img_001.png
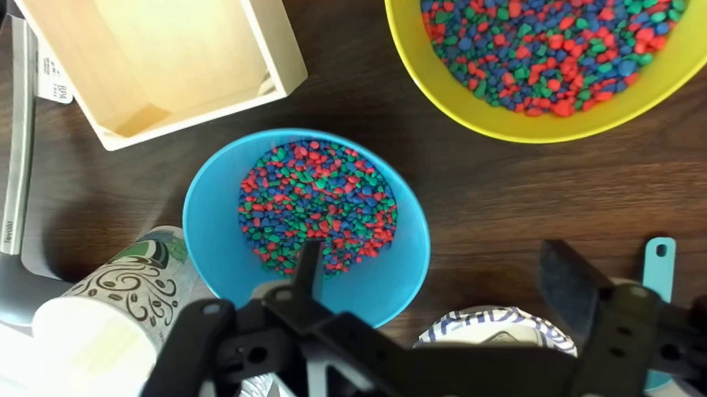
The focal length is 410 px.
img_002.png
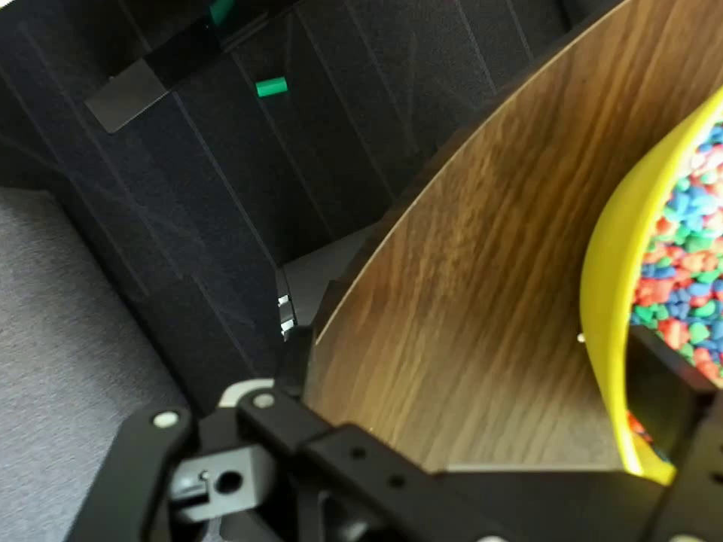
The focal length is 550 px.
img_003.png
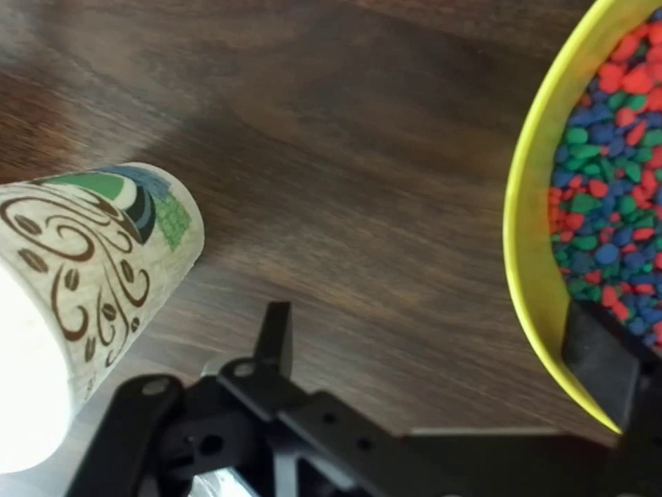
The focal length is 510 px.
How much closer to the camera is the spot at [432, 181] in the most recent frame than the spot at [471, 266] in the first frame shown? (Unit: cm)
14.6 centimetres

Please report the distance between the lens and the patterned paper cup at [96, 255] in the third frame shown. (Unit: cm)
Approximately 15.5 centimetres

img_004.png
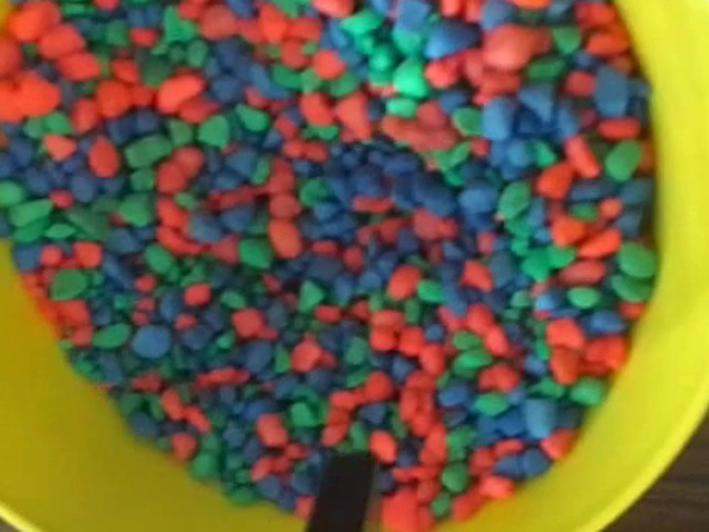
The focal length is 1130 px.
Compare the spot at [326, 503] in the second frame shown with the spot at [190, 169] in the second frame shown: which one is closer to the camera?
The spot at [326, 503] in the second frame shown

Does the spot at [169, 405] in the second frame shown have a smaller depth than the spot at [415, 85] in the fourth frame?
No

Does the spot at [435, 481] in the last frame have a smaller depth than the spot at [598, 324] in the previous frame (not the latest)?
No

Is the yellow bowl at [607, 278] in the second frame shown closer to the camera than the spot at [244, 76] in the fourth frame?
Yes

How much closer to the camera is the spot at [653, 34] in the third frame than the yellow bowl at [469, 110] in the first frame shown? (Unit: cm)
6.7 centimetres

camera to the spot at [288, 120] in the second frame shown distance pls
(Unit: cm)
Approximately 112.8 centimetres

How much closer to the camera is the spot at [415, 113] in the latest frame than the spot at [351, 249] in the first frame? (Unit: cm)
11.5 centimetres

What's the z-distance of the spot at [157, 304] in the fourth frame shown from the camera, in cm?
Approximately 25.6 centimetres

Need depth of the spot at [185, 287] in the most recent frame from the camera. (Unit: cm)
Approximately 25.6 centimetres

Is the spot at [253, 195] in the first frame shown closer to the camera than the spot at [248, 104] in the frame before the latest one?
No

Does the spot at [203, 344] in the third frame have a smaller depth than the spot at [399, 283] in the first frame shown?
Yes

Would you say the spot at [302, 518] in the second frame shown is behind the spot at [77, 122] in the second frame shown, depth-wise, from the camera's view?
No

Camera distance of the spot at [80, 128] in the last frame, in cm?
Approximately 24.7 centimetres

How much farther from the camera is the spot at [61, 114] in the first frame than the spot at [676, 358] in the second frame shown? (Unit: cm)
19.0 centimetres

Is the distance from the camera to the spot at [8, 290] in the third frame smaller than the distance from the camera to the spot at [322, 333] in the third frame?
Yes

